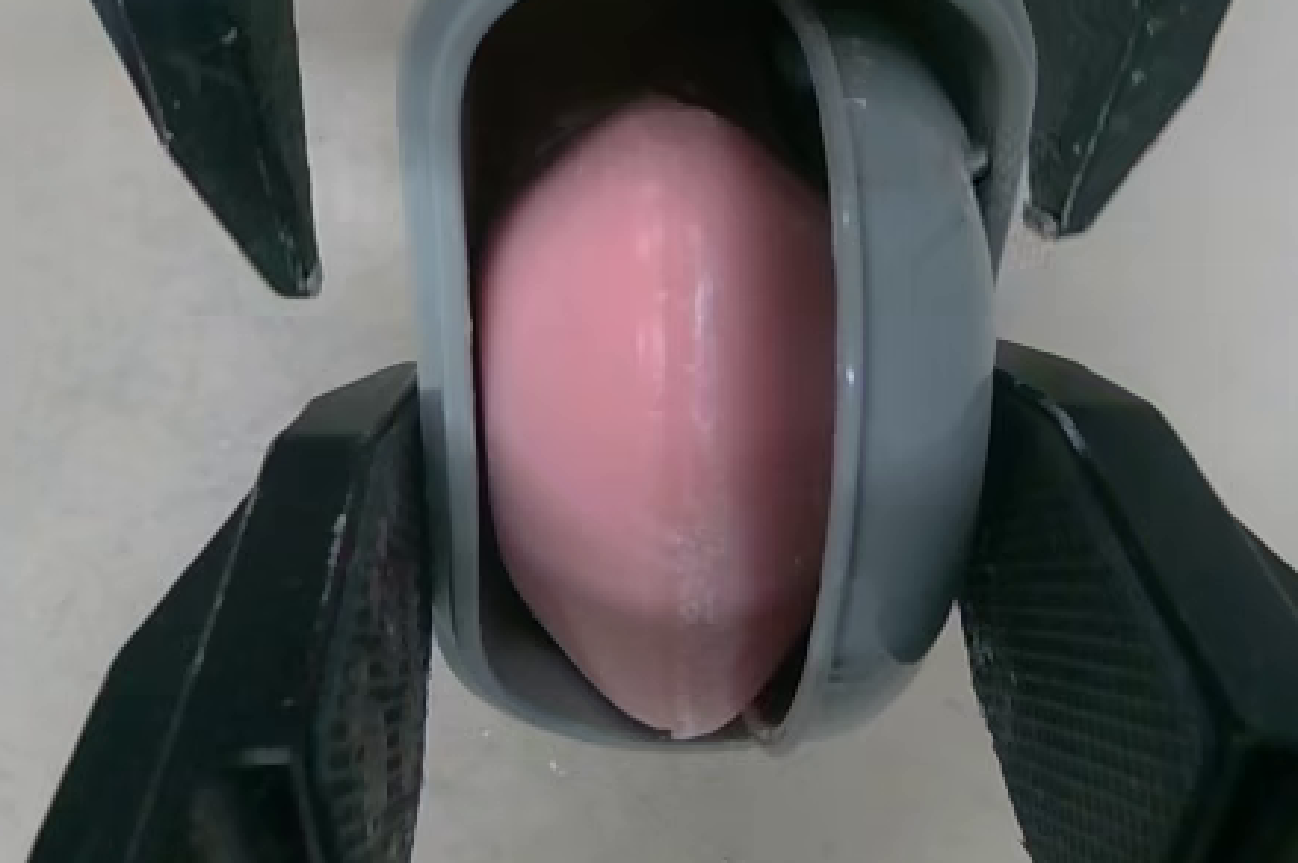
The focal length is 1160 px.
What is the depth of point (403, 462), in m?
0.078
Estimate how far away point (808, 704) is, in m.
0.075
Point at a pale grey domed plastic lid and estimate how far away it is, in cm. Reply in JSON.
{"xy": [921, 107], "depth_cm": 7.4}
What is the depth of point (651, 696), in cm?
7.4
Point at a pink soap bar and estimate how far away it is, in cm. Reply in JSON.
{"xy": [657, 276], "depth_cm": 6.7}
